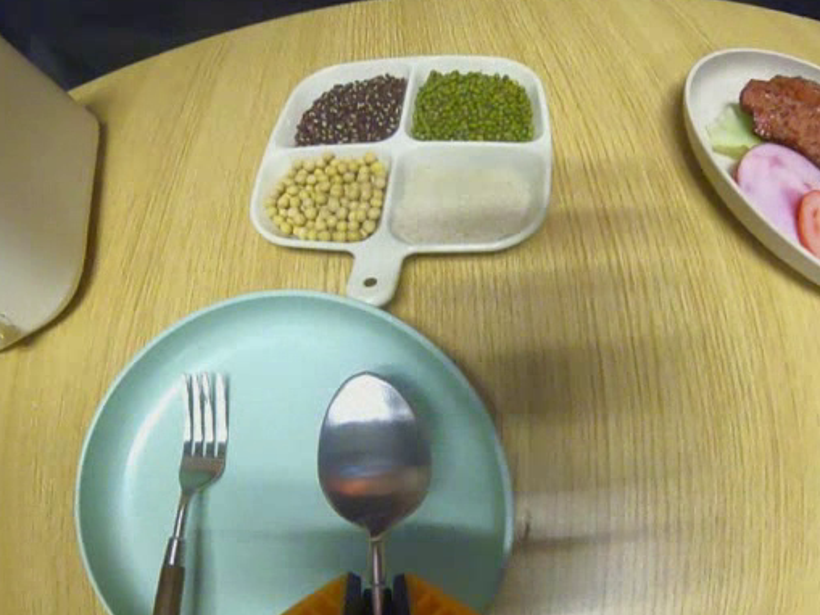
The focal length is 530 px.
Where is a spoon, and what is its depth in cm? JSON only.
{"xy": [369, 448], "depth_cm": 18.6}
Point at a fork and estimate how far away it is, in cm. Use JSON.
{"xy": [205, 440], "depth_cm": 25.8}
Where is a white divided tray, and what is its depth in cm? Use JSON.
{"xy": [469, 185], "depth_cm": 26.3}
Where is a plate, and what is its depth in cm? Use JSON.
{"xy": [290, 343], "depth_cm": 26.0}
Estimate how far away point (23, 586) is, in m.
0.274
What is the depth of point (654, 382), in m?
0.222
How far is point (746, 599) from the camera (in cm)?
17.9
